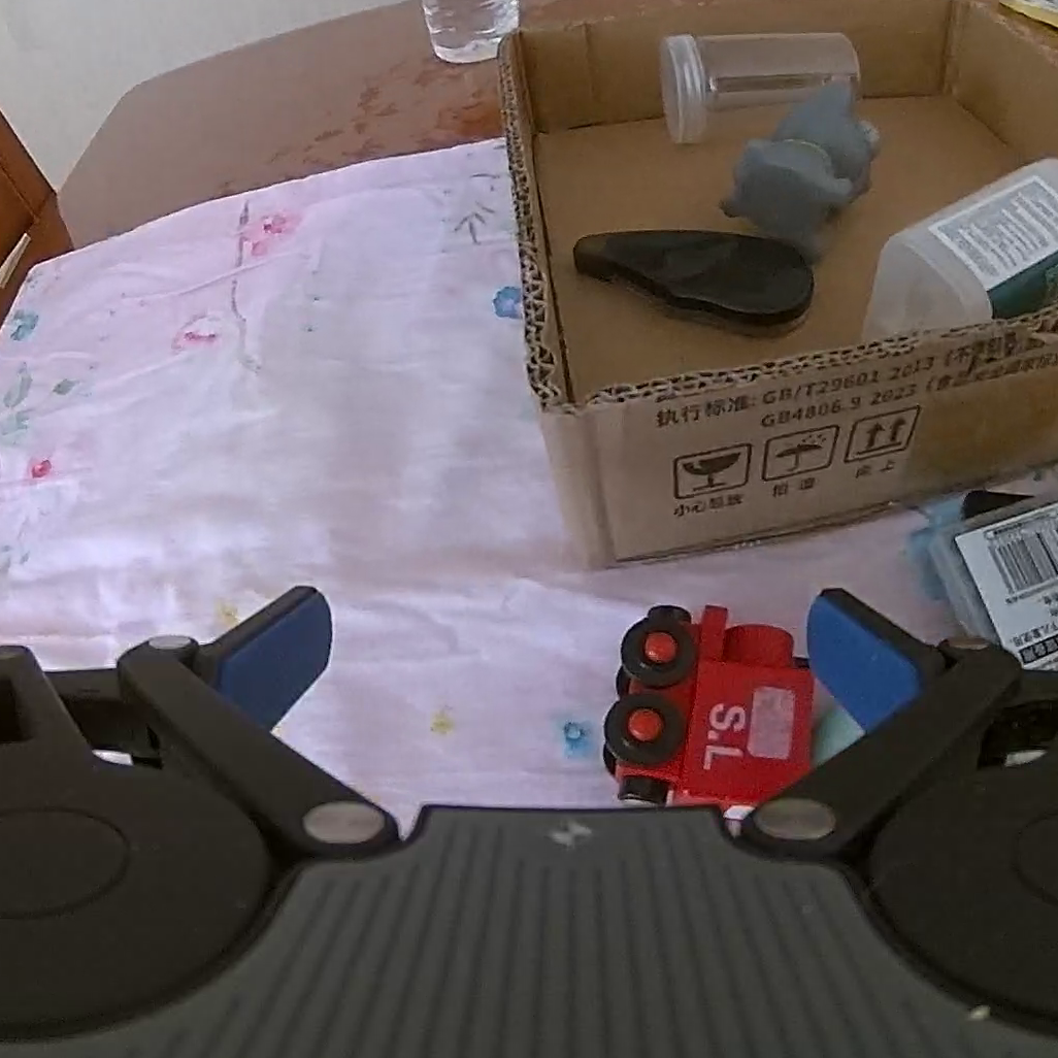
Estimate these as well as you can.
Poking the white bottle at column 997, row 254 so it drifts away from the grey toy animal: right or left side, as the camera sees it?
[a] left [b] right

[a] left

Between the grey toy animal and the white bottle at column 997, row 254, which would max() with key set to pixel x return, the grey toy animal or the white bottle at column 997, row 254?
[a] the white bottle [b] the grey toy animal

[a] the white bottle

